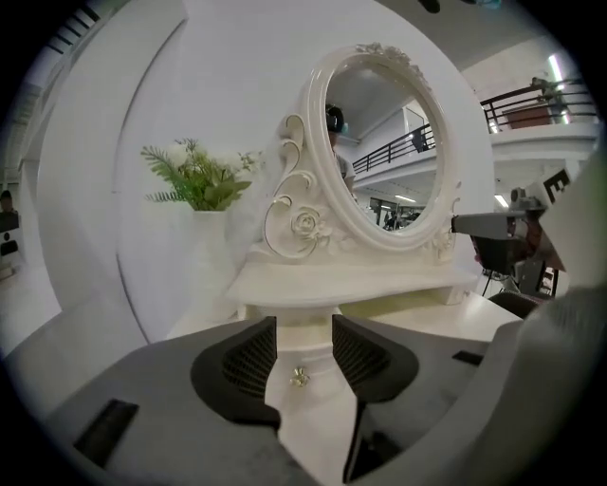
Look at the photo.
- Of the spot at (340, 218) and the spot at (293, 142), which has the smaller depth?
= spot at (293, 142)
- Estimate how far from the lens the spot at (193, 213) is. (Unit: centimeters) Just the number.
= 19.3
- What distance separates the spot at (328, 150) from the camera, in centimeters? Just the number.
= 26.6
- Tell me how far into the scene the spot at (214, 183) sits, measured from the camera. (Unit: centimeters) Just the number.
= 20.5
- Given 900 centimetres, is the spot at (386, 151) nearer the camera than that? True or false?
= true
